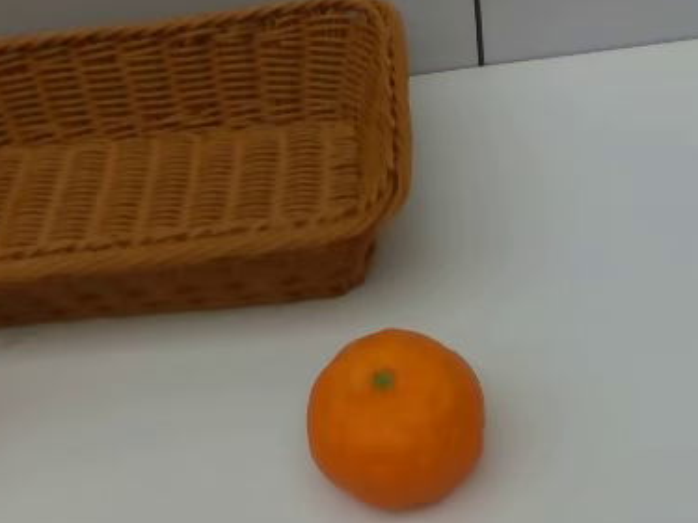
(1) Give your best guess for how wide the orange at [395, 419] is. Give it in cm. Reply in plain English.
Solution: Around 6.9 centimeters, I'd say.
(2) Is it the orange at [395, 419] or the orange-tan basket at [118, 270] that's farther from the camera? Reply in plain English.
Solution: The orange-tan basket is more distant.
